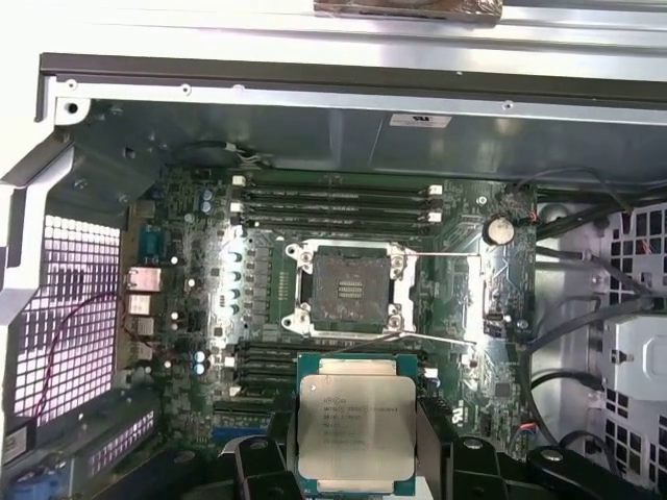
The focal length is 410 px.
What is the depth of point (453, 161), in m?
0.29
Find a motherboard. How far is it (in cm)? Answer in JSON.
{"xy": [265, 266], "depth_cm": 31.9}
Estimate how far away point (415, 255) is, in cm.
31.7
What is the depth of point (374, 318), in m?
0.32
